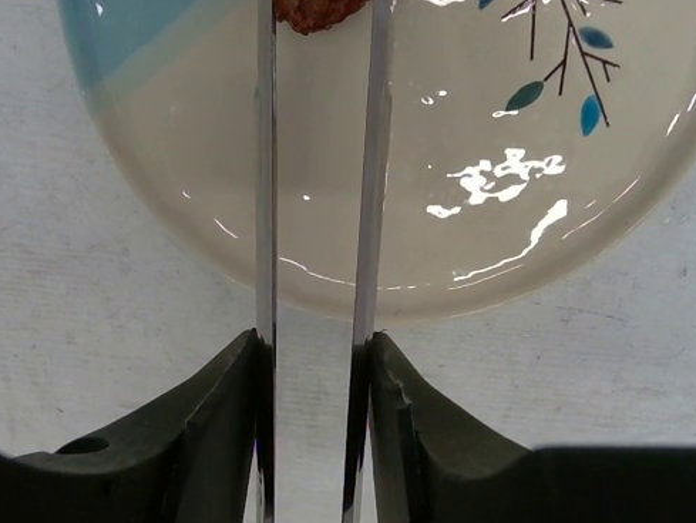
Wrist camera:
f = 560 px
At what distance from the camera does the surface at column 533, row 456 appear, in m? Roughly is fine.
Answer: 0.03
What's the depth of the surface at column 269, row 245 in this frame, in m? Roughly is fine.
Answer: 0.21
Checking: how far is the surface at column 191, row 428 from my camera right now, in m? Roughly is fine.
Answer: 0.08
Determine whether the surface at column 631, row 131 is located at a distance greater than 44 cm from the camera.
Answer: No
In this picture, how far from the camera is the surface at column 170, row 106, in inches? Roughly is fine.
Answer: 7
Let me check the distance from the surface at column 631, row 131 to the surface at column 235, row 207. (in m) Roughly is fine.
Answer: 0.14
